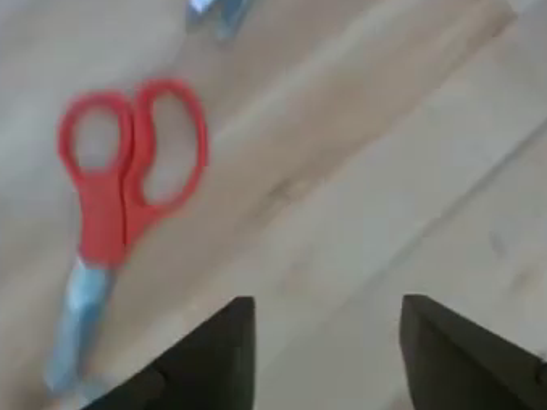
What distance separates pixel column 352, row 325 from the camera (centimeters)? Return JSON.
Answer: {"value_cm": 21.6}
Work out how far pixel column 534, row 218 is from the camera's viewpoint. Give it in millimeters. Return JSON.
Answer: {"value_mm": 233}
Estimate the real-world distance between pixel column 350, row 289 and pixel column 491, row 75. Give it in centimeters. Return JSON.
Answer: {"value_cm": 11.9}
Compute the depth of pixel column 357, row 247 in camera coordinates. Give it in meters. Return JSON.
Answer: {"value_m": 0.220}
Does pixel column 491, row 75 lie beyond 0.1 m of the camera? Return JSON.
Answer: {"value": true}
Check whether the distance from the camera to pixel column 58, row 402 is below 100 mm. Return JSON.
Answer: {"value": false}
